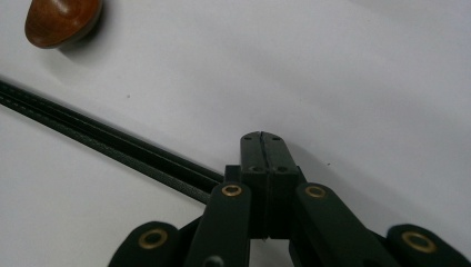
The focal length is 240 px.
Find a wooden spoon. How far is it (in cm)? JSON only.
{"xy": [61, 19], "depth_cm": 12.9}
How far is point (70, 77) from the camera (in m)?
0.135
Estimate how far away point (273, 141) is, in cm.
9.7
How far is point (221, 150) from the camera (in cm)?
11.4
